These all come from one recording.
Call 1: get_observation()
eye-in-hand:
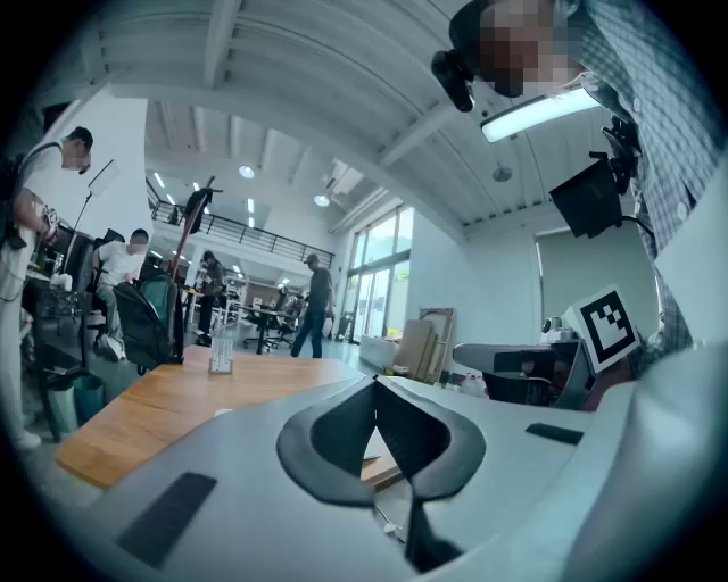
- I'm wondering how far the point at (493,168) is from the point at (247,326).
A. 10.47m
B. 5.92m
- B.
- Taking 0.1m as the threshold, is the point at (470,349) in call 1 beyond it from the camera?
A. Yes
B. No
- A.
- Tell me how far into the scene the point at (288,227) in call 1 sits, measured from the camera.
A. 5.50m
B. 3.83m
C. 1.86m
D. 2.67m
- A.
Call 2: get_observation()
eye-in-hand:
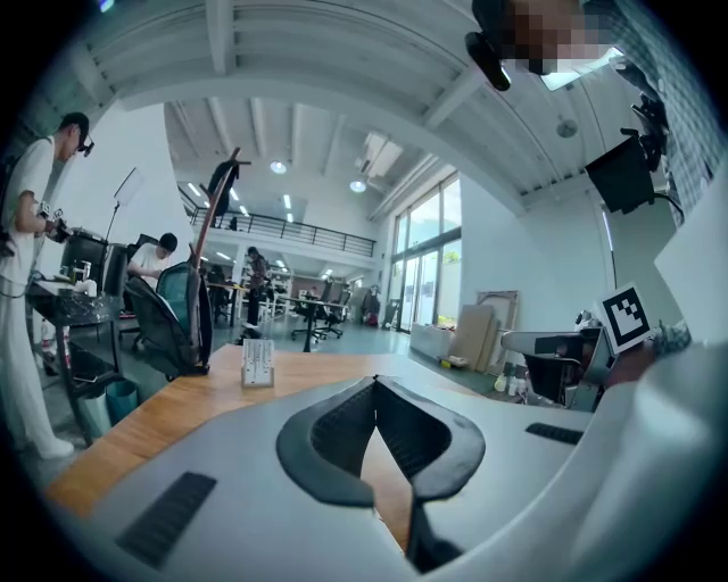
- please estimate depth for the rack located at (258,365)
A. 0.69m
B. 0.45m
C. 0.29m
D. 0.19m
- B.
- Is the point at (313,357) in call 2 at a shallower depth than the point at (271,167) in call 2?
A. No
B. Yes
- B.
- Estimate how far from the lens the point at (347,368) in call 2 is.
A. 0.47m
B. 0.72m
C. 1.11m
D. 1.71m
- B.
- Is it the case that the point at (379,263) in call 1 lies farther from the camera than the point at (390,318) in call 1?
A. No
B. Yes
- B.
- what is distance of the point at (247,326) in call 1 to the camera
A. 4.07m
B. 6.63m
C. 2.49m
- A.
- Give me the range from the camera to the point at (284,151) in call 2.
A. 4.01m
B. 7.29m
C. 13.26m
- A.
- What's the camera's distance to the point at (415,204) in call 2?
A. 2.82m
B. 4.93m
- B.
